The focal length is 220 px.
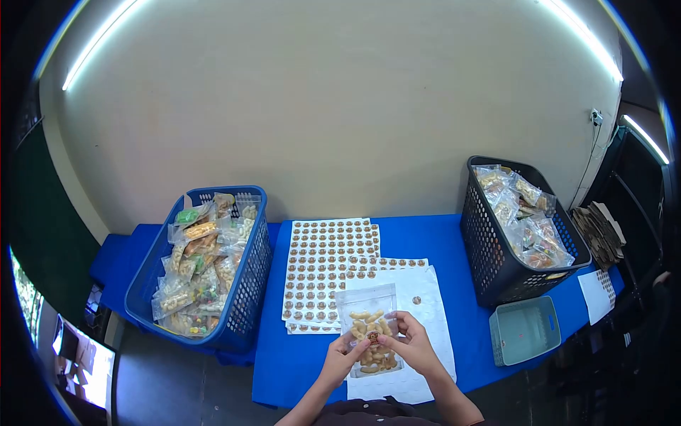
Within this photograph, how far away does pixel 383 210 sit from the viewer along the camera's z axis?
0.970 m

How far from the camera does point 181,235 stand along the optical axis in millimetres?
642

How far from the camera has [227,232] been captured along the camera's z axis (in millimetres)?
681

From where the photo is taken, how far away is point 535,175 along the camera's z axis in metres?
0.697

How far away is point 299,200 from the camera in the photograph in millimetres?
916

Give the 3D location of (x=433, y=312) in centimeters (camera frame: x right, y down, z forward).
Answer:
(31.9, 34.3, 67.6)

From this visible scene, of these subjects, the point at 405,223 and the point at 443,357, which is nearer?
the point at 443,357

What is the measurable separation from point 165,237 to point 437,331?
41.88 inches

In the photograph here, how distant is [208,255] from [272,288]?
26.4 centimetres

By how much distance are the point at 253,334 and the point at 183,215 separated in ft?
1.673

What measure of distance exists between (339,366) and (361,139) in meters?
0.702

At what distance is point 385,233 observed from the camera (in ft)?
3.124

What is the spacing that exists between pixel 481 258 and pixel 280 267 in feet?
2.472

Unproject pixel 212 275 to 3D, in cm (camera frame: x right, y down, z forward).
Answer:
(-43.3, 19.5, 60.5)

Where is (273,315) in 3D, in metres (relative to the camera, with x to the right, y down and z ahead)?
(-0.245, 0.340, 0.666)

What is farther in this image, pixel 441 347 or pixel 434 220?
pixel 434 220

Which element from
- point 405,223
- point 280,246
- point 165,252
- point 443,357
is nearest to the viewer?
point 443,357

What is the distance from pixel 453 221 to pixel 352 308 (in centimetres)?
83.3

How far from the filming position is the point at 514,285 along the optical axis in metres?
0.492

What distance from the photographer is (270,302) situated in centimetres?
69.8

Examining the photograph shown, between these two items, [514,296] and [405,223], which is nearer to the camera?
[514,296]

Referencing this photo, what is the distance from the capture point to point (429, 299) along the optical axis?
714 millimetres

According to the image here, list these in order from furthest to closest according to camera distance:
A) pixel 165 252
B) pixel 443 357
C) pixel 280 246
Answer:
pixel 280 246, pixel 165 252, pixel 443 357
